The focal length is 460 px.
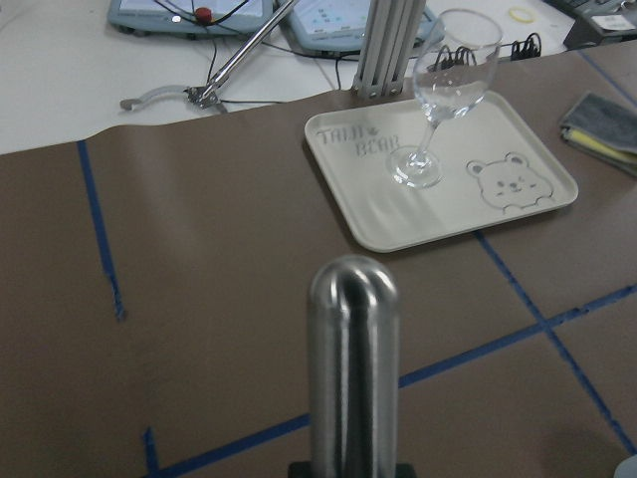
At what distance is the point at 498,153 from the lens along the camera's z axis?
61.7 cm

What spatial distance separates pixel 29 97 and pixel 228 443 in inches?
25.50

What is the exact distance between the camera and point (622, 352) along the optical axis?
476 millimetres

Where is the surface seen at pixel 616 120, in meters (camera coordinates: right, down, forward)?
(0.430, -0.174, 0.666)

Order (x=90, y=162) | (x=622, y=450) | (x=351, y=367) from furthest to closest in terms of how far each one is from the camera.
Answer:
(x=90, y=162)
(x=622, y=450)
(x=351, y=367)

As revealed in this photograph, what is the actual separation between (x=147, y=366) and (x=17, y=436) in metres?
0.111

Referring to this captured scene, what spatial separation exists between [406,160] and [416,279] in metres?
0.167

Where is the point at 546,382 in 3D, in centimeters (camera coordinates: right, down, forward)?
(22.2, 13.7, 45.0)

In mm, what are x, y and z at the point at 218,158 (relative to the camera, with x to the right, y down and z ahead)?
(-122, -100, 560)

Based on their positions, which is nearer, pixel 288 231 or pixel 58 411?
pixel 58 411

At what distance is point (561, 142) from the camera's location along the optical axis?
646mm

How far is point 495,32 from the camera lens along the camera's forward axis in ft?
1.439

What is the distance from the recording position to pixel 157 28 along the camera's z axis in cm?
83.0

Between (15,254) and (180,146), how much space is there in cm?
21.3

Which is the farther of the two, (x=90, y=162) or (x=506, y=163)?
(x=506, y=163)

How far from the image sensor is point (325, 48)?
2.796 ft

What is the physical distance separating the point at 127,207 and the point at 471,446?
0.419 m

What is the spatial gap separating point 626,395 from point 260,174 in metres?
0.449

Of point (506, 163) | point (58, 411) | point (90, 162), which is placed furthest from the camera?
point (506, 163)

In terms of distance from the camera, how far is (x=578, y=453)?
416 millimetres

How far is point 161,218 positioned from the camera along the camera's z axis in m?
0.504

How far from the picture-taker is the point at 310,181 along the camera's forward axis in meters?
0.556

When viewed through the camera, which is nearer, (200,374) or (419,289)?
(200,374)
